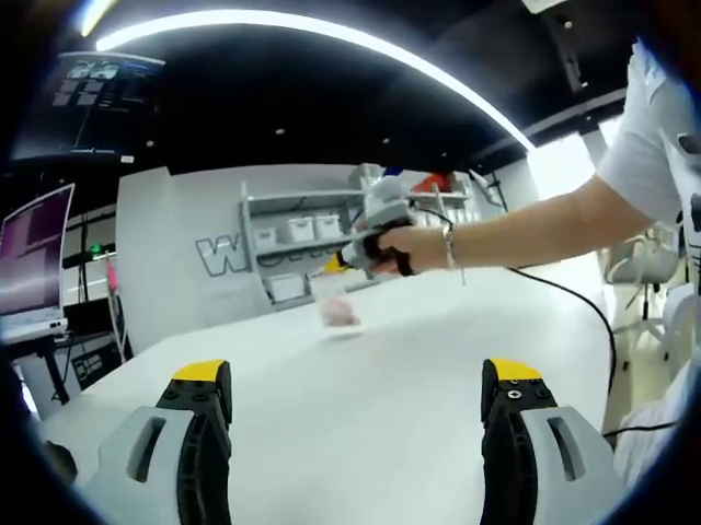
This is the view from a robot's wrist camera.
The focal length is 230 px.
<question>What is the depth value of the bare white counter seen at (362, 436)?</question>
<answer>0.133 m</answer>
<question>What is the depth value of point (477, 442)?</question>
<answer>0.093 m</answer>
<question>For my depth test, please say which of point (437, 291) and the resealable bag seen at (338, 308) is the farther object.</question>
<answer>point (437, 291)</answer>
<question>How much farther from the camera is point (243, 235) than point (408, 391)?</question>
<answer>2.489 m</answer>
